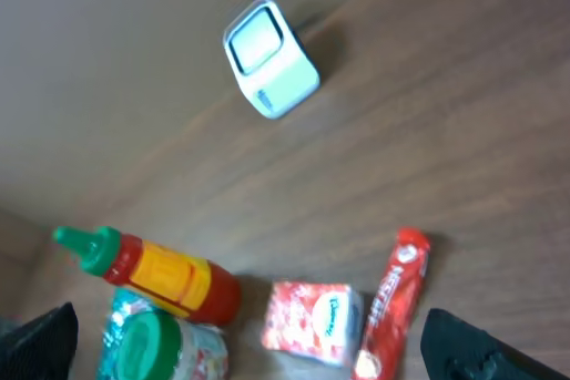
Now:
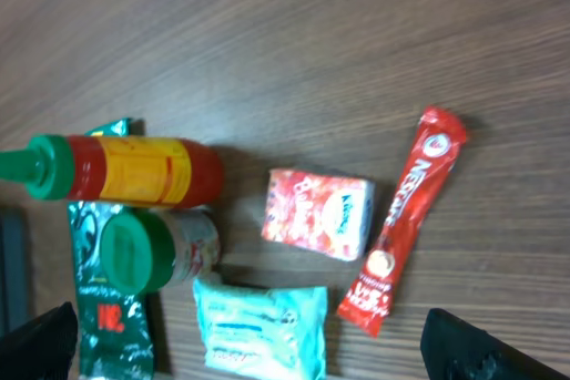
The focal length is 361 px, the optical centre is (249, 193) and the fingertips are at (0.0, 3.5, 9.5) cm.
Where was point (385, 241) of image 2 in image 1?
[370, 342]
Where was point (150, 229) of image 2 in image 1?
[163, 323]
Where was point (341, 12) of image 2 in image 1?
[337, 171]
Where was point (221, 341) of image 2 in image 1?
out of view
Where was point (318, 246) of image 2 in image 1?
[309, 349]
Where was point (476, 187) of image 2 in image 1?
[449, 291]
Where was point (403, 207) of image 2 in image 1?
[385, 309]
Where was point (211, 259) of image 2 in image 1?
[216, 377]
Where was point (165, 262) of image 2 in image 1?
[169, 354]
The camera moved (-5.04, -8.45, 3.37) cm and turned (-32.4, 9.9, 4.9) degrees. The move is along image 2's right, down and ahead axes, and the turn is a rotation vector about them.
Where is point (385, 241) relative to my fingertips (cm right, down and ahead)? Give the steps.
Same point in image 1: (370, 342)
Lens distortion: small
Without the rotation = (370, 342) rotated by (32.4, -9.9, -4.9) degrees = (300, 120)
Disparity in y = 120 − 241 = -121 px
Pixels from centre = 120 − 193 = -73 px
Depth = (focal length × move down − pixels from centre × move ahead) ÷ disparity = (361 × (-8.45) − (-73) × 3.37) ÷ (-121) = (-3050.45 − (-246.01)) ÷ (-121) = -2804.44 ÷ (-121) = 23.2 cm
Right of the camera = (x − centre x) × depth ÷ focal length = (385 − 249) × 23.2 ÷ 361 = 8.7 cm
Down from the camera = (y − centre y) × depth ÷ focal length = (241 − 193) × 23.2 ÷ 361 = 3.1 cm
Offset = (right, down, depth) − fingertips = (8.7, 3.1, 23.2) − (0.0, 3.5, 9.5) = (8.7, -0.4, 13.7) cm
Between the fingers? no
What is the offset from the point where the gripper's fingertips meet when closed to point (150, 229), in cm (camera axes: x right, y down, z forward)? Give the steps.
Same point in image 1: (163, 323)
Lens distortion: small
Without the rotation = (163, 323) rotated by (32.4, -9.9, -4.9) degrees = (100, 123)
Disparity in y = 123 − 229 = -106 px
Pixels from centre = 123 − 193 = -70 px
Depth = (focal length × move down − pixels from centre × move ahead) ÷ disparity = (361 × (-8.45) − (-70) × 3.37) ÷ (-106) = (-3050.45 − (-235.9)) ÷ (-106) = -2814.55 ÷ (-106) = 26.6 cm
Right of the camera = (x − centre x) × depth ÷ focal length = (150 − 249) × 26.6 ÷ 361 = -7.3 cm
Down from the camera = (y − centre y) × depth ÷ focal length = (229 − 193) × 26.6 ÷ 361 = 2.7 cm
Offset = (right, down, depth) − fingertips = (-7.3, 2.7, 26.6) − (0.0, 3.5, 9.5) = (-7.3, -0.8, 17.1) cm
Between the fingers? no
